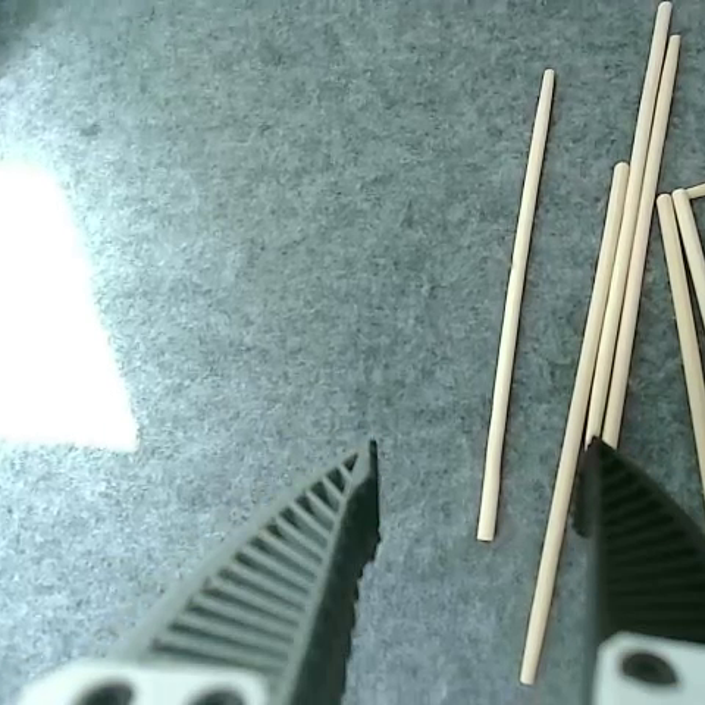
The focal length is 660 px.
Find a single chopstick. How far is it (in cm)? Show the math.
Location: (516, 309)
Opposite edges: (483, 541), (545, 71)
Span in pixels = sqrt((545 - 483)^2 + (541 - 71)^2) = 474 px
Physical span ≈ 19.3 cm
Depth = focal length * physical span / span in pixels = 660 * 19.3 / 474 = 26.9 cm
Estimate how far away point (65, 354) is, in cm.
28.4
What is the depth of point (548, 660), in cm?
22.2
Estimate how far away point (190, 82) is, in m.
0.31
